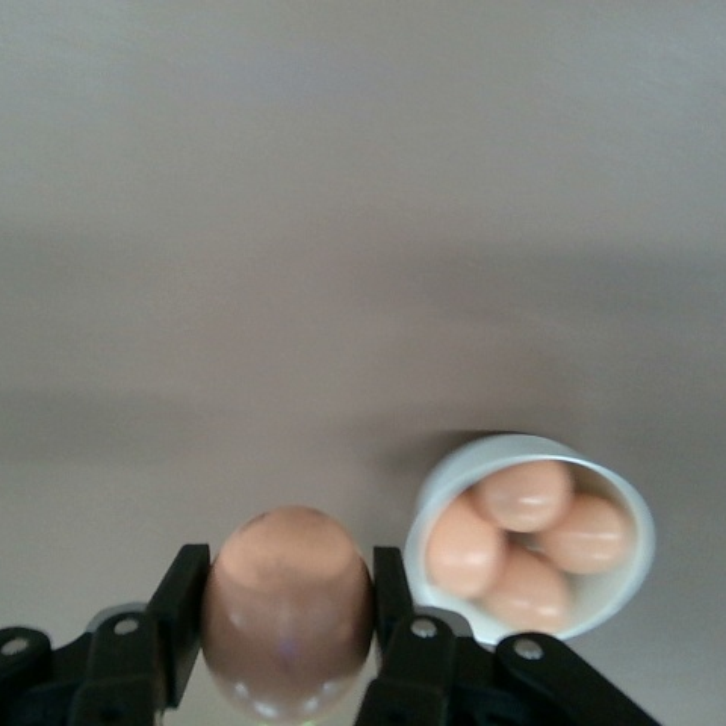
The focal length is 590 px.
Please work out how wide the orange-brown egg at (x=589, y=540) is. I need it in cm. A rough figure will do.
It measures about 4 centimetres.
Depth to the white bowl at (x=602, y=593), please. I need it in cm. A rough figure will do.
The depth is 31 centimetres.
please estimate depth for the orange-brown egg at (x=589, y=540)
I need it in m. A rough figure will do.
I'd estimate 0.29 metres.
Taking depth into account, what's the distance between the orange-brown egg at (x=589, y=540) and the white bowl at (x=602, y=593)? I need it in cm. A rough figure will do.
About 4 centimetres.
